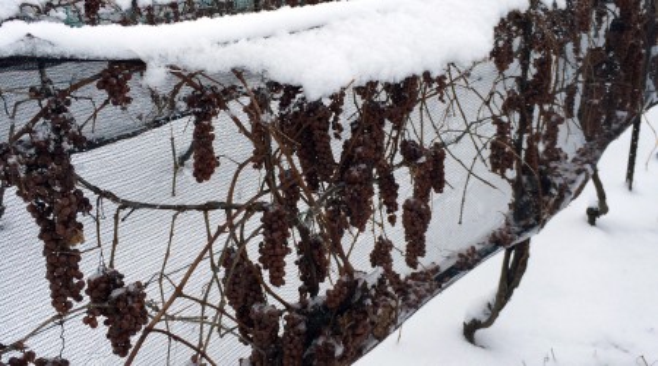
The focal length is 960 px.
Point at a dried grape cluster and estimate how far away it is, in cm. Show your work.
Location: (363, 160)
Edge pixels: (356, 227), (372, 85)
Size in the image = √((372 − 356)² + (227 − 85)²) = 143 px
True size ≈ 23.2 cm
Depth = focal length × true size ÷ size in the image = 960 × 23.2 ÷ 143 = 155.7 cm
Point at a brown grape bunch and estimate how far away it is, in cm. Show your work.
Location: (203, 131)
Edge pixels: (203, 180), (205, 88)
Size in the image = √((205 − 203)² + (180 − 88)²) = 92 px
True size ≈ 13.5 cm
Depth = focal length × true size ÷ size in the image = 960 × 13.5 ÷ 92 = 140.9 cm
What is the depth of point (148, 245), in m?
1.726
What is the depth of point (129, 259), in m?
1.718
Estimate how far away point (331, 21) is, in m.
1.535
